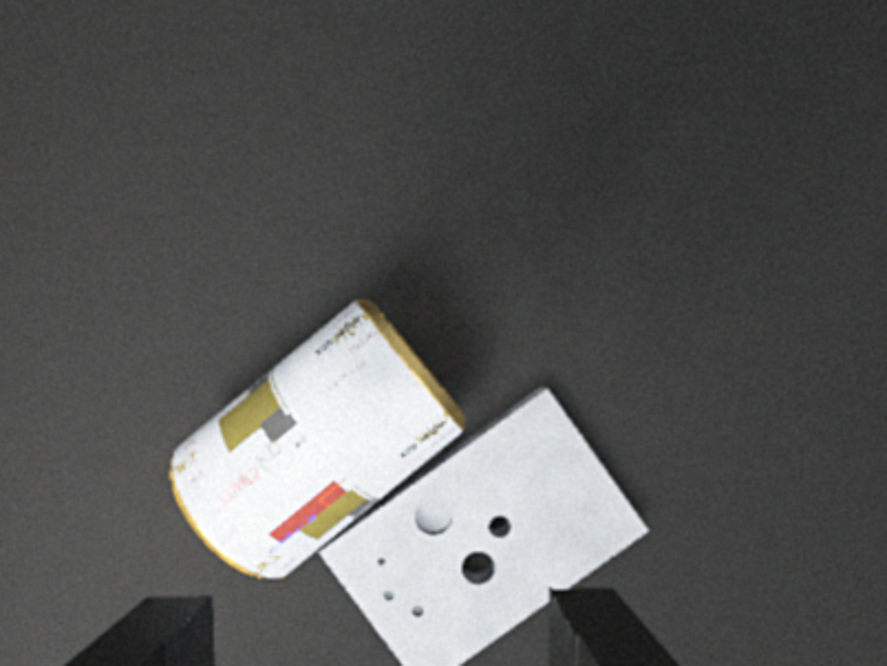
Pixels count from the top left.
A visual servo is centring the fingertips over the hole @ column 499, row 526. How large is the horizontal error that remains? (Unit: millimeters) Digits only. 52
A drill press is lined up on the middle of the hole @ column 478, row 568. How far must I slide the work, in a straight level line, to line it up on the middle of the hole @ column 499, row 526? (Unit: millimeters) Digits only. 23
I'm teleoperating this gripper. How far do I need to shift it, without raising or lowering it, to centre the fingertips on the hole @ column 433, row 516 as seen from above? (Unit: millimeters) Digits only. 23
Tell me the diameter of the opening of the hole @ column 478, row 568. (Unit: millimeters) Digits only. 17
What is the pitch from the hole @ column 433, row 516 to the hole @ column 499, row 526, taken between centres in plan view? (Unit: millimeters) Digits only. 33
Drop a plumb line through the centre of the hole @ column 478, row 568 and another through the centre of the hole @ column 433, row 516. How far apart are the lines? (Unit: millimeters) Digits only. 34
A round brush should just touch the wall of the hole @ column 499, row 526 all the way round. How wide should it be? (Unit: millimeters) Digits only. 12
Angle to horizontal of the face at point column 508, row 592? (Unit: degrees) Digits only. 0
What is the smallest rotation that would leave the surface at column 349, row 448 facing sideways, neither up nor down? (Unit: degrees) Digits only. 74
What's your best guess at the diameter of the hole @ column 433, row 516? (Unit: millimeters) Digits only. 19
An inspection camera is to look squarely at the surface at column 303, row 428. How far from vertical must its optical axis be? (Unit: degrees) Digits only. 11
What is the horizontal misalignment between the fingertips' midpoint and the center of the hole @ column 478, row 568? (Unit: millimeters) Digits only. 57
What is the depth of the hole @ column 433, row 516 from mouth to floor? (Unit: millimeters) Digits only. 6
